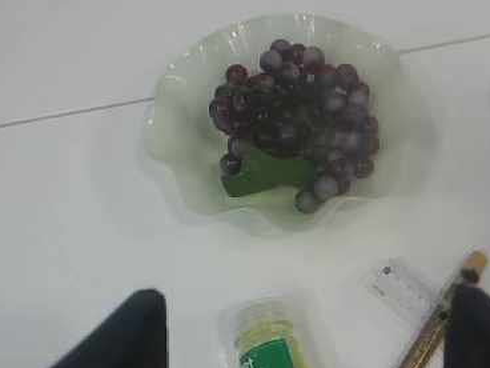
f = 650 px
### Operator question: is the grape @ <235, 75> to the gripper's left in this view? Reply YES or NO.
YES

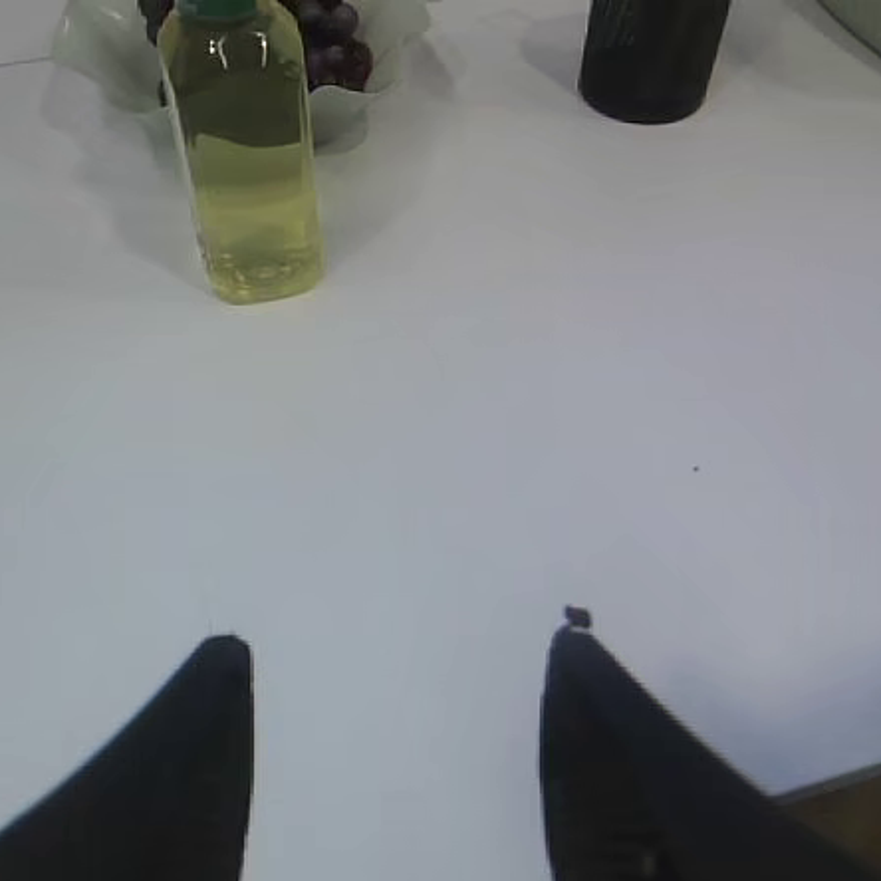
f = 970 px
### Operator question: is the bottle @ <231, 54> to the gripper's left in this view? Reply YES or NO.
YES

